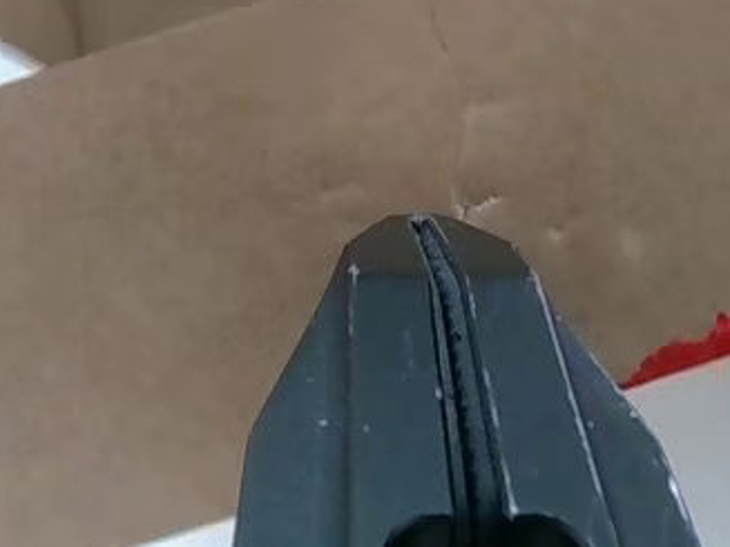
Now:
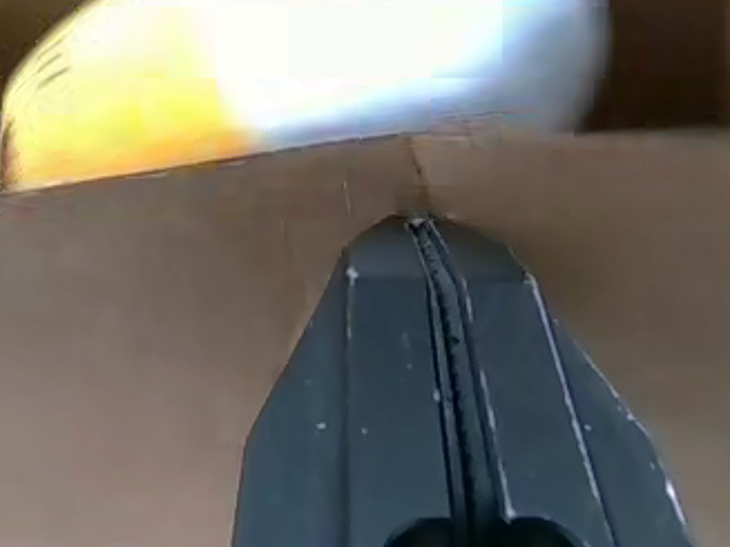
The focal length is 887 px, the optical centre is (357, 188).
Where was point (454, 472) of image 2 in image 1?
on the gripper
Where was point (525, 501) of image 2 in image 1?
on the gripper
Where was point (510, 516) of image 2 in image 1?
on the gripper
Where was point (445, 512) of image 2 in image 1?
on the gripper
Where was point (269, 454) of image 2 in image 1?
on the gripper
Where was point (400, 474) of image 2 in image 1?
on the gripper
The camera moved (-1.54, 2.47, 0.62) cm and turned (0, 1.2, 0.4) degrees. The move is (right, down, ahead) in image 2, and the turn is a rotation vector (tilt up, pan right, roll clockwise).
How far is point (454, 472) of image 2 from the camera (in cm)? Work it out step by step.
Same point in image 1: it moves with the camera, so can't triangulate
Estimated depth ≈ 6.1 cm
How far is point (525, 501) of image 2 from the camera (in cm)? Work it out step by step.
Same point in image 1: it moves with the camera, so can't triangulate
Estimated depth ≈ 5.8 cm
